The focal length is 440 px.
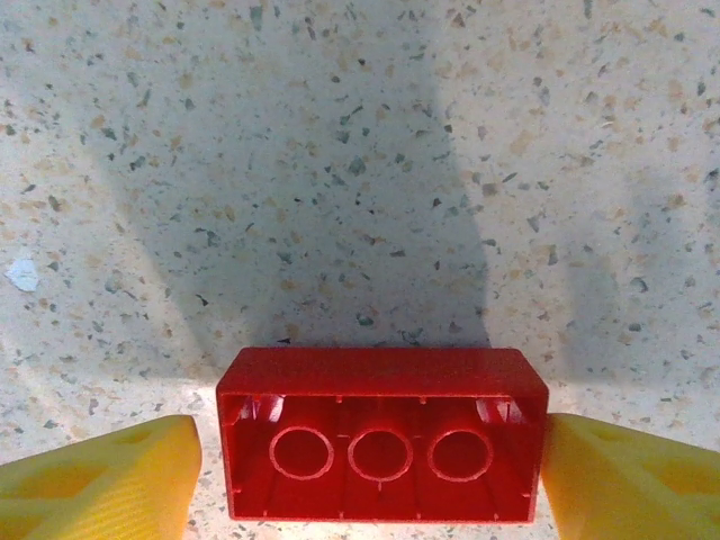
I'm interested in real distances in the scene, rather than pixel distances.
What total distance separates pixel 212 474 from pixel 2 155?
9.1 centimetres

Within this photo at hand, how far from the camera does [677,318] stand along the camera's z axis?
102 millimetres

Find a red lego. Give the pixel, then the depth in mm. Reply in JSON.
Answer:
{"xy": [380, 433], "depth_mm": 91}

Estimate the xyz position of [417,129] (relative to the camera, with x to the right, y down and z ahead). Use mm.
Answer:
(12, -30, 93)

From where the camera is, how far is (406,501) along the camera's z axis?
3.65 inches

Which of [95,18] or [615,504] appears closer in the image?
[615,504]

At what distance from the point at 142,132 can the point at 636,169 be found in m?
0.107

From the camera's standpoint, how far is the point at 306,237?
9.9 centimetres

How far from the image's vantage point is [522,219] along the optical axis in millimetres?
97

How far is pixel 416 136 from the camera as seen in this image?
0.093 meters

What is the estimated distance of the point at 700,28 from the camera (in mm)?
86

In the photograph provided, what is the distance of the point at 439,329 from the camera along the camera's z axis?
0.343 ft

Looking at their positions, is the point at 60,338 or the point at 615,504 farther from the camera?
the point at 60,338

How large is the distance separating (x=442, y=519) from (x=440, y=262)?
54 millimetres

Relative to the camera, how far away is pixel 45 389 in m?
0.112

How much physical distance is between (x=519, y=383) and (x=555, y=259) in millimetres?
31

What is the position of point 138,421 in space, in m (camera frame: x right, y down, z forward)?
(-0.058, 0.038, 0.113)
